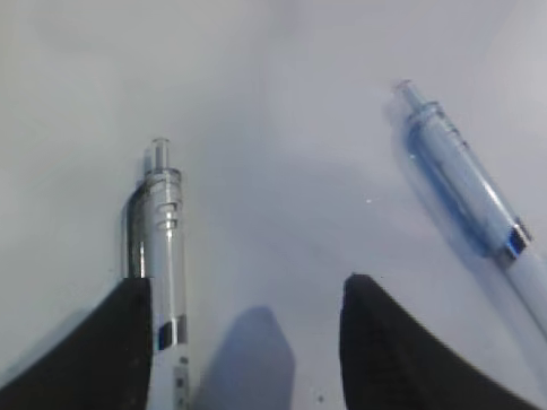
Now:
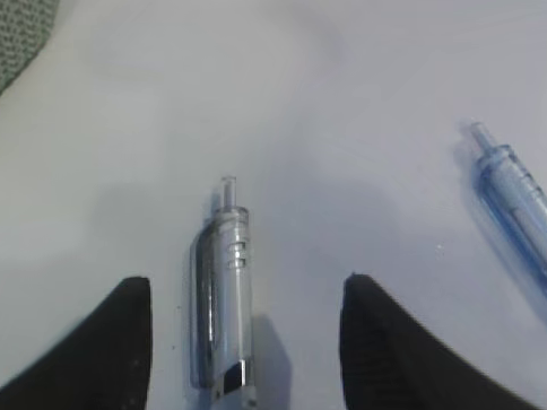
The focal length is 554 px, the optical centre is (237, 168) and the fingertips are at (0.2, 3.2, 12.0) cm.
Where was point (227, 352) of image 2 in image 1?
[159, 312]
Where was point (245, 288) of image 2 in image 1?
[177, 248]
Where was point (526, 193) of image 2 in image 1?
[452, 148]
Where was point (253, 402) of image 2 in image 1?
[185, 359]
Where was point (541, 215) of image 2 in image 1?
[467, 168]
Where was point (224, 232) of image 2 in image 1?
[154, 193]
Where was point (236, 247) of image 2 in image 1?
[167, 208]
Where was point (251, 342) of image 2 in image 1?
[183, 302]
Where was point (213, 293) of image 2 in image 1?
[144, 254]
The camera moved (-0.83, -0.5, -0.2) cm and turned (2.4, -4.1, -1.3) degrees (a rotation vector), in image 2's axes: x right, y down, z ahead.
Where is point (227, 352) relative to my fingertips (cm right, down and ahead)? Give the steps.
In image 1: (159, 312)
Lens distortion: small
With the camera's turn undone = (159, 312) rotated by (-2.4, 4.1, 1.3) degrees = (195, 334)
Disparity in x = 195 − 227 = -32 px
Pixels from centre = 195 − 237 = -42 px
Depth = (focal length × move right − pixels from centre × move ahead) / disparity = (554 × (-0.83) − (-42) × (-0.2)) / (-32) = (-459.82 − 8.4) / (-32) = -468.22 / (-32) = 14.6 cm
Right of the camera = (x − centre x) × depth / focal length = (227 − 237) × 14.6 / 554 = -0.3 cm
Down from the camera = (y − centre y) × depth / focal length = (352 − 168) × 14.6 / 554 = 4.8 cm
From the fingertips = (right, down, depth) − fingertips = (-0.3, 4.8, 14.6) − (0.2, 3.2, 12.0) = (-0.5, 1.6, 2.6) cm
Between the fingers? no
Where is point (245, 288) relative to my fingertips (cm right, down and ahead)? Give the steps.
In image 1: (177, 248)
Lens distortion: small
With the camera's turn undone = (177, 248) rotated by (-2.4, 4.1, 1.3) degrees = (215, 270)
Disparity in x = 215 − 245 = -30 px
Pixels from centre = 215 − 237 = -22 px
Depth = (focal length × move right − pixels from centre × move ahead) / disparity = (554 × (-0.83) − (-22) × (-0.2)) / (-30) = (-459.82 − 4.4) / (-30) = -464.22 / (-30) = 15.5 cm
Right of the camera = (x − centre x) × depth / focal length = (245 − 237) × 15.5 / 554 = 0.2 cm
Down from the camera = (y − centre y) × depth / focal length = (288 − 168) × 15.5 / 554 = 3.4 cm
From the fingertips = (right, down, depth) − fingertips = (0.2, 3.4, 15.5) − (0.2, 3.2, 12.0) = (0.0, 0.2, 3.5) cm
Between the fingers? no
